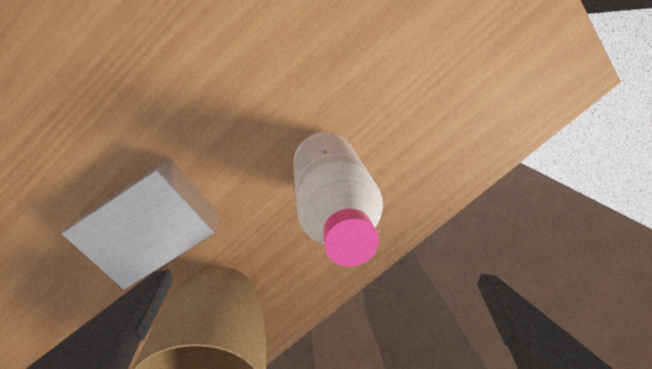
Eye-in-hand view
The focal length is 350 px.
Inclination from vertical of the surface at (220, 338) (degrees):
0
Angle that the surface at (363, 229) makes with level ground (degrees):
0
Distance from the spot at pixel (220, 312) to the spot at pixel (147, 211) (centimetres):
10.0
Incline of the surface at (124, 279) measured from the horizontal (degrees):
0
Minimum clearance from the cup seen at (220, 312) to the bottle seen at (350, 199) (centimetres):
9.8
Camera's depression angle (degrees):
67
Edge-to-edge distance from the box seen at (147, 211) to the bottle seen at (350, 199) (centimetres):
8.0
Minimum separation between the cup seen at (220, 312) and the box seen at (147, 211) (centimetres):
2.8
